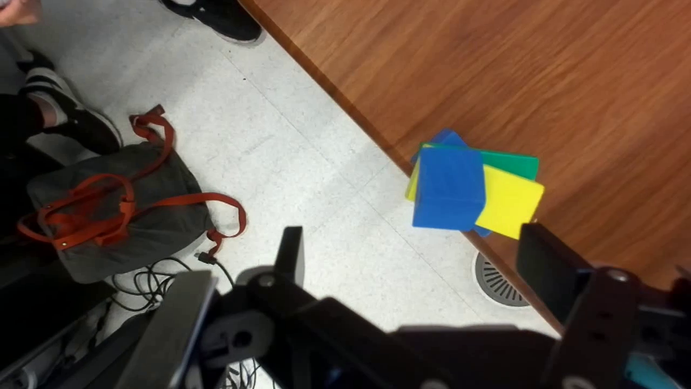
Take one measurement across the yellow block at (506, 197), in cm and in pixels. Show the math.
Real size ≈ 2.8 cm
Edges: (495, 231), (514, 175)
Size in the image = √((514 − 495)² + (231 − 175)²) = 59 px
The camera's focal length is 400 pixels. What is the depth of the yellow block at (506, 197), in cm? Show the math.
Distance = focal length × real size ÷ size in the image = 400 × 2.8 ÷ 59 = 19.0 cm
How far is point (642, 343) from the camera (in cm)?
11.4
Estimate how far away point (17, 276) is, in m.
0.787
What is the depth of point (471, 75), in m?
0.247
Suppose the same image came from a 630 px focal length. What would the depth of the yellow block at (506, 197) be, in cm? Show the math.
Distance = focal length × real size ÷ size in the image = 630 × 2.8 ÷ 59 = 29.9 cm
